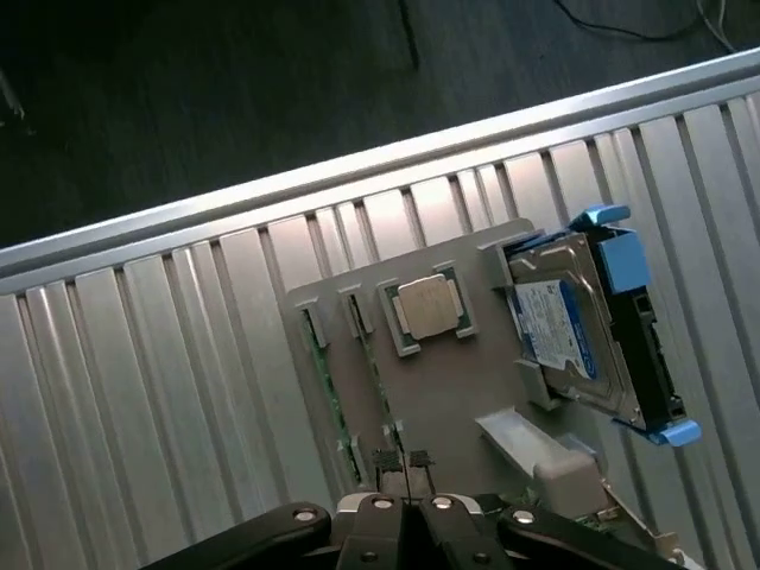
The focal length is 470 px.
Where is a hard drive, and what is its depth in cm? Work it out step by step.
Location: (582, 309)
Edge pixels: (563, 231), (612, 415)
Apparent size = sqrt((612 - 563)^2 + (415 - 231)^2) = 190 px
True size ≈ 10.3 cm
Distance from the camera = focal length * true size / apparent size = 470 * 10.3 / 190 = 25.5 cm
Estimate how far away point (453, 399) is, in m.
0.368
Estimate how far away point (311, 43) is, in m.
1.256
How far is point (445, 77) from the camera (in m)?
1.268
